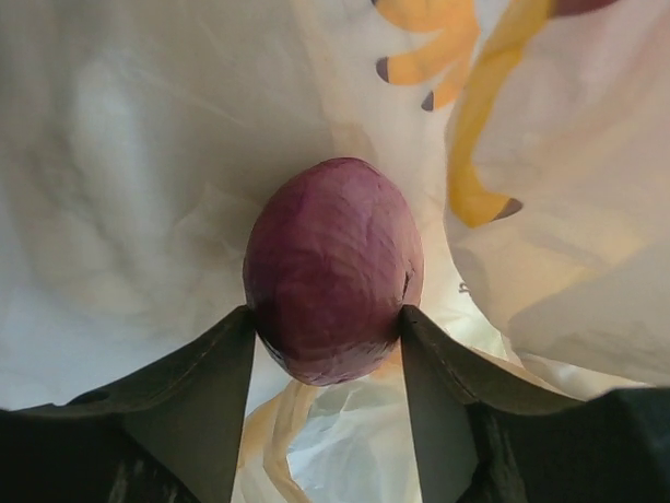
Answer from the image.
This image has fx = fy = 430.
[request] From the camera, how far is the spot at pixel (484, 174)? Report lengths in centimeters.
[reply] about 19.6 cm
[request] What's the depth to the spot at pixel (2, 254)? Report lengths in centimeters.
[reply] about 12.8 cm
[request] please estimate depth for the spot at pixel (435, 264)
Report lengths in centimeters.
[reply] about 23.4 cm
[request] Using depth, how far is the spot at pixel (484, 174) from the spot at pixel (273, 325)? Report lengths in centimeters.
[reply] about 12.2 cm
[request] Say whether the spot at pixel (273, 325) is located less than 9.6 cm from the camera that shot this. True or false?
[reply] false
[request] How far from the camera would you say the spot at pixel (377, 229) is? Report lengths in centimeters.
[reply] about 14.1 cm
